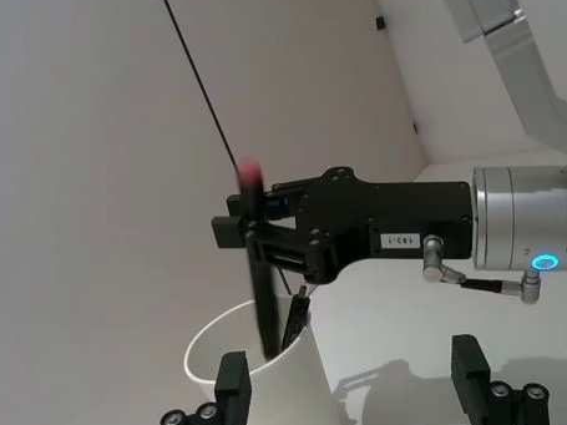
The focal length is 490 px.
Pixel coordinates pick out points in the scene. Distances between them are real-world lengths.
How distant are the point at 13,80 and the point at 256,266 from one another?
234 mm

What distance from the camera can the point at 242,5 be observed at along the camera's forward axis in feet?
1.79

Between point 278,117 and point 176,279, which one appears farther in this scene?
point 278,117

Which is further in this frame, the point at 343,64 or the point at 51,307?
the point at 343,64

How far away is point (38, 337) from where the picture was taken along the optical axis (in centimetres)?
37.1

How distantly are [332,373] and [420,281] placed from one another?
0.488 ft

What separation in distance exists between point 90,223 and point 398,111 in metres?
0.53

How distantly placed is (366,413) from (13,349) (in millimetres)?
261

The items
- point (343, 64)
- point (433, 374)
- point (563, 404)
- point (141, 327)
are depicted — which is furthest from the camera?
point (343, 64)

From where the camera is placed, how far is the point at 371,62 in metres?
0.72

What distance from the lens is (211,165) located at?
1.640 feet

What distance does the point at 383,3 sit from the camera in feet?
2.41

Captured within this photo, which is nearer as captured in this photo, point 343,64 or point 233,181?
point 233,181

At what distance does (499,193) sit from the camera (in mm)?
234

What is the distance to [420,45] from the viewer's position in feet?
2.40

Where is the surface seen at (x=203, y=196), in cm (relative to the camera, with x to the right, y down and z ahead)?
(-7.7, -1.6, 49.0)

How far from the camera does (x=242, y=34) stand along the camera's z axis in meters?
0.54

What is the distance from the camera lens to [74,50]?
406 mm

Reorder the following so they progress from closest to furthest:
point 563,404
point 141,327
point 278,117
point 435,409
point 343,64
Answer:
point 563,404, point 435,409, point 141,327, point 278,117, point 343,64

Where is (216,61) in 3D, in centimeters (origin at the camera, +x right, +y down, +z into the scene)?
(-6.9, -15.7, 51.4)

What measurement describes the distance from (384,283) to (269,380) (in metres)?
0.28

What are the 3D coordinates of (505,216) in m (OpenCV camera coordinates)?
(0.108, 0.002, 0.231)

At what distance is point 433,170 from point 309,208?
58.0cm
